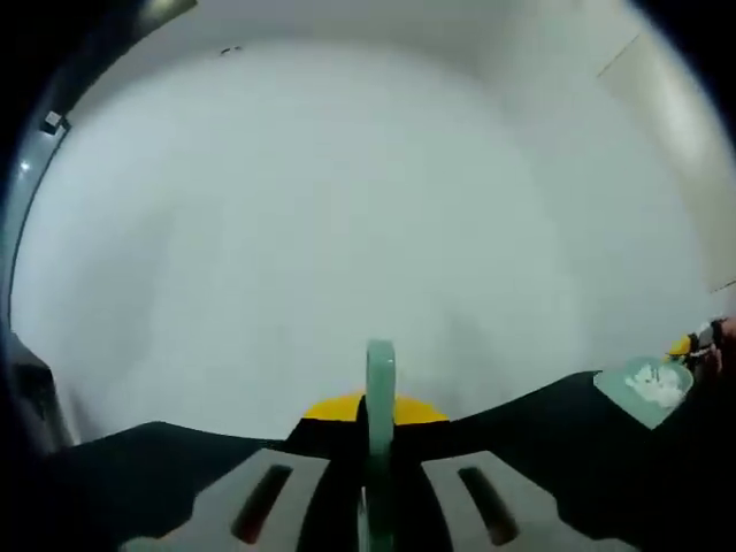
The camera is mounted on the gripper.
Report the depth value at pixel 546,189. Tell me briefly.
Looks like 28.3 inches.
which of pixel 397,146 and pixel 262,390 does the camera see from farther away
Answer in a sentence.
The farther one is pixel 397,146.
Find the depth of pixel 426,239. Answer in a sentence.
It's about 22.0 inches away.
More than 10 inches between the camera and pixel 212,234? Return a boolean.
true
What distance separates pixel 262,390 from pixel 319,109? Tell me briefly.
Somewhere around 30.4 inches.
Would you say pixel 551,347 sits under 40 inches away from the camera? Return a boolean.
true
